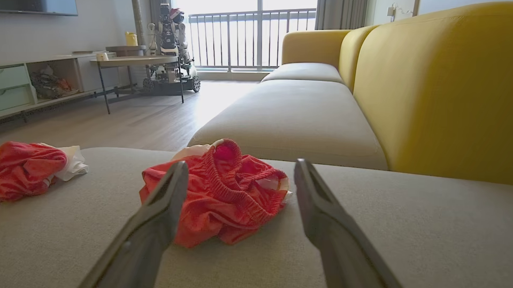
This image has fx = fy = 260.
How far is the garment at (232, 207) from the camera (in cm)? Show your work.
True span ~ 12.1 cm
Edge pixels: (230, 243), (237, 145)
Span in pixels = sqrt((237 - 230)**2 + (243 - 145)**2) = 98 px
Depth = focal length * true span / span in pixels = 260 * 12.1 / 98 = 32.1 cm
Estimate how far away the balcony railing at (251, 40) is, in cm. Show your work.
True span ~ 84.7 cm
Edge pixels: (250, 12), (253, 69)
Span in pixels = sqrt((253 - 250)**2 + (69 - 12)**2) = 57 px
Depth = focal length * true span / span in pixels = 260 * 84.7 / 57 = 386.4 cm
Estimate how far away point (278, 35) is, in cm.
394.1
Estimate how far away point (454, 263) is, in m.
0.274
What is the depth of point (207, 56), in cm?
438.2
